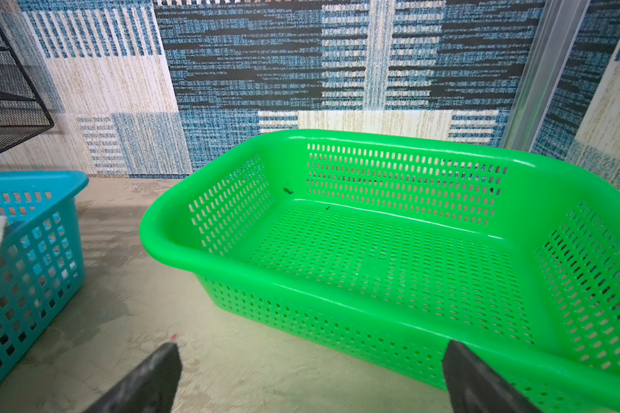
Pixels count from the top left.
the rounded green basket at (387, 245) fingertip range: 10 in
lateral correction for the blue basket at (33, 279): left
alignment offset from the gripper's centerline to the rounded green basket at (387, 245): right: 4 in, down: 4 in
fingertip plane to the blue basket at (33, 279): 5 in
